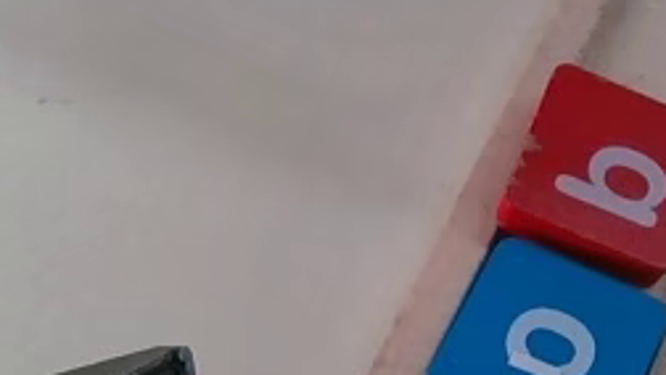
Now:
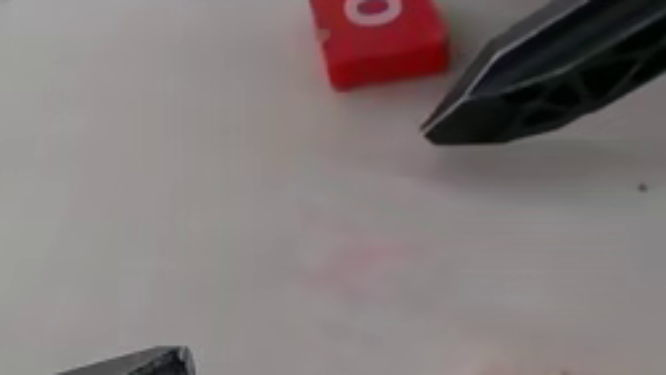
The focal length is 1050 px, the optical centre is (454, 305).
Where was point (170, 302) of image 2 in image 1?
out of view
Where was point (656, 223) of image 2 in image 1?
out of view
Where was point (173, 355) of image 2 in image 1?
on the gripper
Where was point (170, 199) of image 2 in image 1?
out of view
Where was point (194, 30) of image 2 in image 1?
out of view
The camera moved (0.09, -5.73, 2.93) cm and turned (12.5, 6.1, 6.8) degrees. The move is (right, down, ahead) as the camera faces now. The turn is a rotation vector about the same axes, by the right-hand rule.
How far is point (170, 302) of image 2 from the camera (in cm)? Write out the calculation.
Same point in image 1: out of view, so can't triangulate
Estimated depth ≈ 21.5 cm
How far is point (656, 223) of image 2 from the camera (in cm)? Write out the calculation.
Same point in image 1: out of view, so can't triangulate
Estimated depth ≈ 23.0 cm
